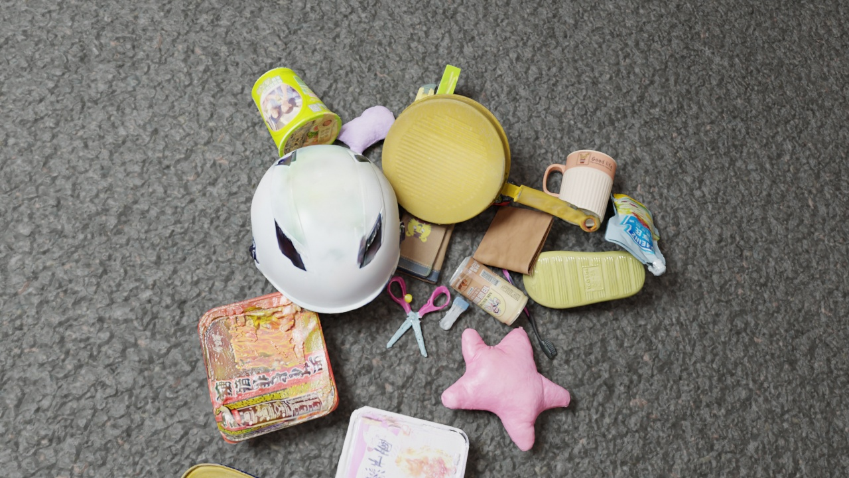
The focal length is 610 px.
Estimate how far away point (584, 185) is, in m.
0.99
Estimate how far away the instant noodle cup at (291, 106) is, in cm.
96.8
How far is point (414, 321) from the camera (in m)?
0.94
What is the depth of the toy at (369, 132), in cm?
101.3
